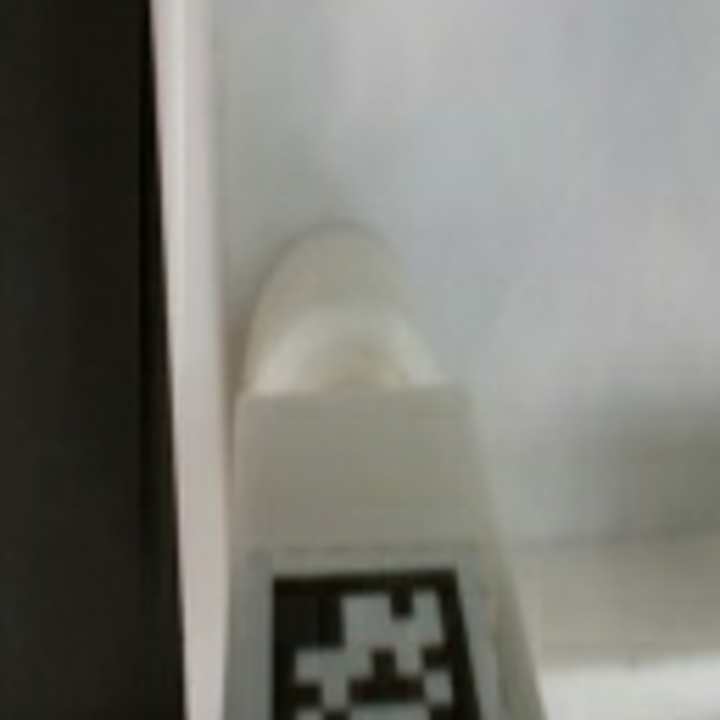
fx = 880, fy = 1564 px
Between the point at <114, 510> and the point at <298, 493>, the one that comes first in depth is the point at <298, 493>.
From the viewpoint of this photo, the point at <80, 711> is 0.162 meters away.
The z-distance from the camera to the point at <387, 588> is 0.079 meters.
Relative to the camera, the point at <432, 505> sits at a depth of 0.086 meters.
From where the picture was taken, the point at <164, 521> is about 0.158 meters away.
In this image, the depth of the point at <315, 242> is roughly 0.149 meters.
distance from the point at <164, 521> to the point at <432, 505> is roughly 0.084 meters
